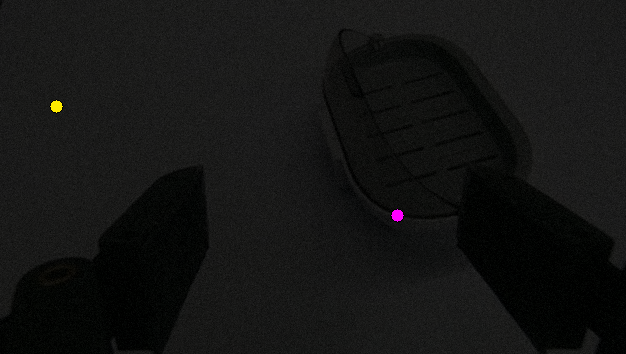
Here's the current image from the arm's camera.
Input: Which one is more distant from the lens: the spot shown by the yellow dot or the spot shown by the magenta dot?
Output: My answer is the spot shown by the yellow dot.
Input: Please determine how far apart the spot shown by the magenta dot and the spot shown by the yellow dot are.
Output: They're about 22.1 cm apart.
